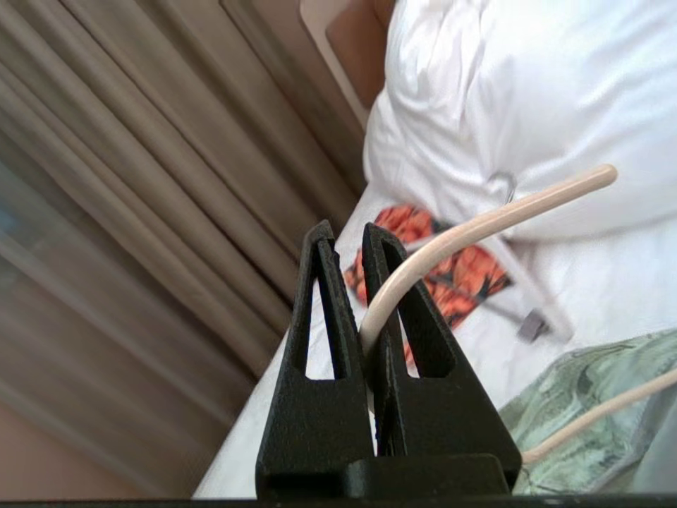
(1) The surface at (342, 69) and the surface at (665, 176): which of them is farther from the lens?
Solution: surface at (342, 69)
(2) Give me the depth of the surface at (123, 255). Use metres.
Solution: 1.46
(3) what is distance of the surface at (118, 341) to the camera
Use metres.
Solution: 1.41
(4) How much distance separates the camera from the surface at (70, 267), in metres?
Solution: 1.35
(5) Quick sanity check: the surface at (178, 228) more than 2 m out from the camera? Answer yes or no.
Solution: No.
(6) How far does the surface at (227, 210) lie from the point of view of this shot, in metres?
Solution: 1.62
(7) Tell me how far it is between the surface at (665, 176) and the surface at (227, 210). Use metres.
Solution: 1.29
